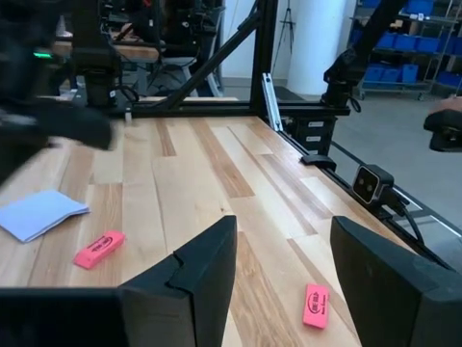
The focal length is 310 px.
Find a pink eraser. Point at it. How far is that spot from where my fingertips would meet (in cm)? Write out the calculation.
Where the fingertips would meet: at (287, 231), depth ≈ 11.0 cm
Pink eraser: at (105, 245), depth ≈ 31.2 cm
Ahead = object depth − fingertip depth = 31.2 − 11.0 = 20.2 cm
Right of the fingertips ≈ -16.4 cm
Down from the fingertips ≈ 5.0 cm
Distance = √(ahead² + right² + down²) = √(20.2² + (-16.4)² + 5.0²) = 26.5 cm
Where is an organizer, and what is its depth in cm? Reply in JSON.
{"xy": [406, 40], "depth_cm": 400.8}
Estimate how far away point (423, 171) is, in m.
2.461
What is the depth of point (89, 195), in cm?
40.2
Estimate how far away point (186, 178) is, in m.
0.469
